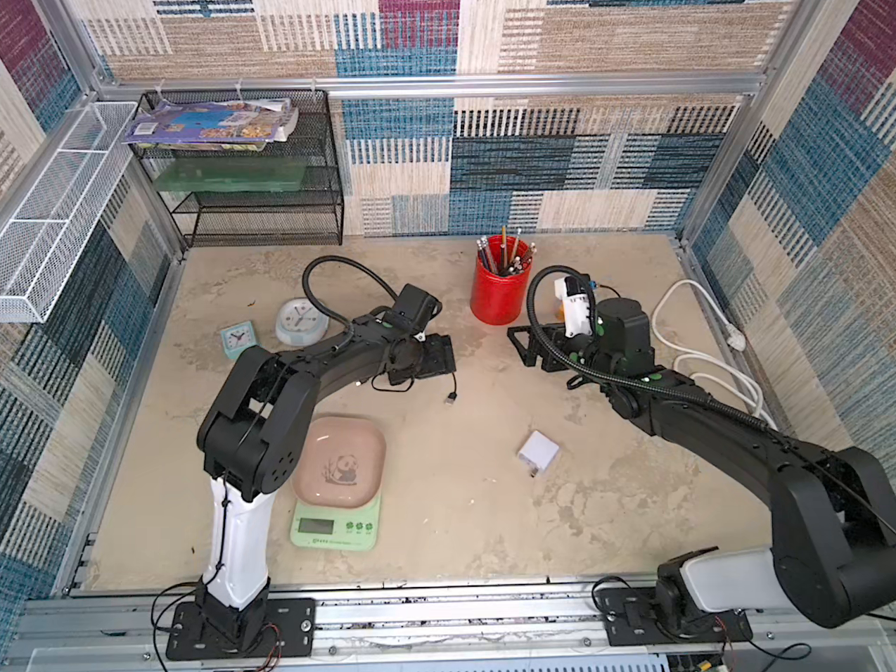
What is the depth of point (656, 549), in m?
0.82
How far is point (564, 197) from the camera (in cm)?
120.1
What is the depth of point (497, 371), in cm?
101.7
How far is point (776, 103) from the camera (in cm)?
97.3
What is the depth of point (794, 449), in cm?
48.9
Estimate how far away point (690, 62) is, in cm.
95.5
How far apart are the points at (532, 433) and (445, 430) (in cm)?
15.3
